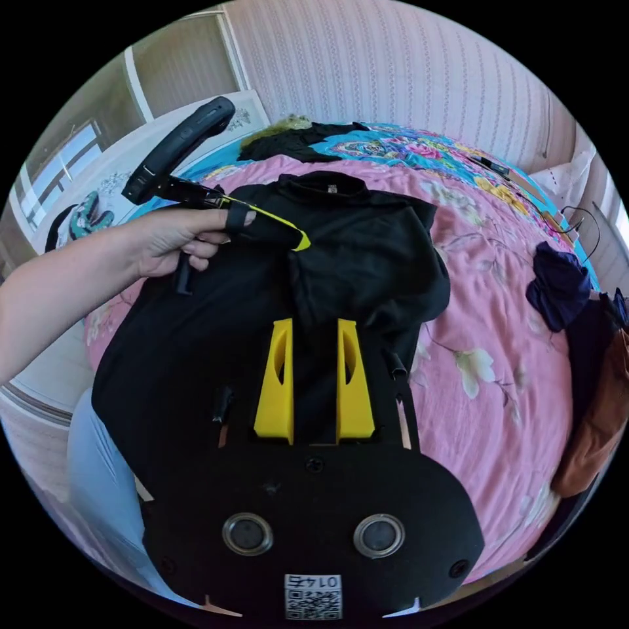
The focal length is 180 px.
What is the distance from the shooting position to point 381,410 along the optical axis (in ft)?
0.211

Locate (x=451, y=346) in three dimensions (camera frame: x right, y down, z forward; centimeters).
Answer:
(17.1, 3.2, 19.4)

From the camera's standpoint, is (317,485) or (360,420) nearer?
(317,485)

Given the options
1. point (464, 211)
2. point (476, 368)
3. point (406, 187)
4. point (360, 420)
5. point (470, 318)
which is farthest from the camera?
point (406, 187)

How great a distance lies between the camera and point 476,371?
17.0 cm

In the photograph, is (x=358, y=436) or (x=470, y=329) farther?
(x=470, y=329)

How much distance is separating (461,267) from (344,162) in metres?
0.532

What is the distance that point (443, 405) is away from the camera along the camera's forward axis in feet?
0.533

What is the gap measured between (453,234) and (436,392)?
29.9 centimetres

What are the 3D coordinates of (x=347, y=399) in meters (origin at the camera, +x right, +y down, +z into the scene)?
(0.013, 0.031, 0.070)

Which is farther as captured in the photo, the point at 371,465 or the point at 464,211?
the point at 464,211

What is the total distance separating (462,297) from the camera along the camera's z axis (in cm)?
22.0

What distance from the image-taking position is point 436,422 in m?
0.156

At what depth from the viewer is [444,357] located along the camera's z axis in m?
0.189

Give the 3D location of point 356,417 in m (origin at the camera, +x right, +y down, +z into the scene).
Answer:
(0.016, 0.036, 0.063)

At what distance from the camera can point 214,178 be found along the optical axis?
624 millimetres

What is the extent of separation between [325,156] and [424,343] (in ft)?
2.409

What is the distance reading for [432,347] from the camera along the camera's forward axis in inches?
7.82

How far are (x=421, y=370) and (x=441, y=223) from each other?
309 millimetres

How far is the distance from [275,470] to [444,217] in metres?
0.463

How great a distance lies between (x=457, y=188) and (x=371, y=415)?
67.3 cm

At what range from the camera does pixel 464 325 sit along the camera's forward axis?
0.203m

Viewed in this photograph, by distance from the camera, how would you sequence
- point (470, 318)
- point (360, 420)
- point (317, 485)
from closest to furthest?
point (317, 485) < point (360, 420) < point (470, 318)
